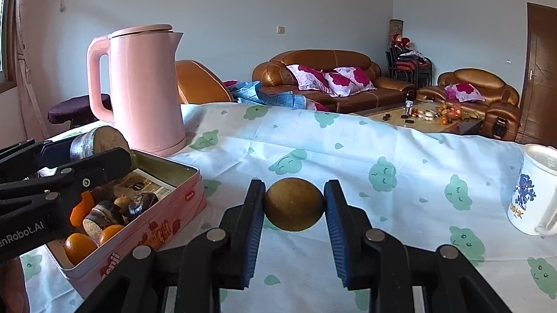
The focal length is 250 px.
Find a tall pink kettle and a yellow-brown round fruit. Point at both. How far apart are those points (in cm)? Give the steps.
Tall pink kettle: pixel (146, 113), depth ~ 36.8 cm
Yellow-brown round fruit: pixel (293, 201), depth ~ 10.4 cm
Offset across the image ~ 25.1 cm
Depth offset = 36.8 - 10.4 = 26.4 cm
Total distance = sqrt(offset across the image**2 + depth offset**2) = sqrt(25.1**2 + 26.4**2) = 36.4 cm
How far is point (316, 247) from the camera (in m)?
0.223
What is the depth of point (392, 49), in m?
3.899
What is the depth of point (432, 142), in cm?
35.6
